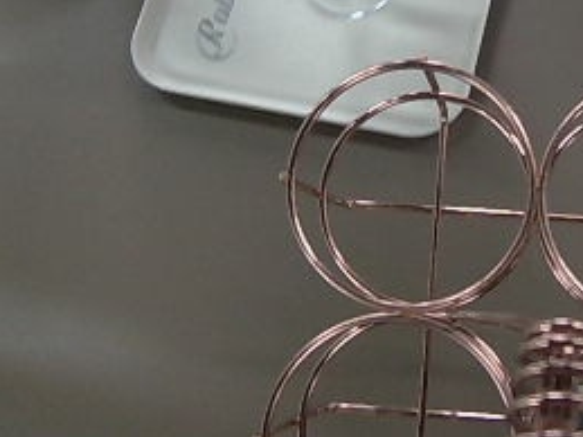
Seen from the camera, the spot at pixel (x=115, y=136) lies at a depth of 64.6 centimetres.
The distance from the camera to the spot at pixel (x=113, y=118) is 64.9 centimetres.
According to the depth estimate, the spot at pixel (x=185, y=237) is 62.2 centimetres from the camera.
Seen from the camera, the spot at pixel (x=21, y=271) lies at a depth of 64.6 centimetres.
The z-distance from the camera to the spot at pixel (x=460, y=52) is 59.6 centimetres.
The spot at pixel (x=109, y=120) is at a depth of 64.9 centimetres.
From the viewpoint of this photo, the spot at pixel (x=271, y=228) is 61.0 centimetres away.
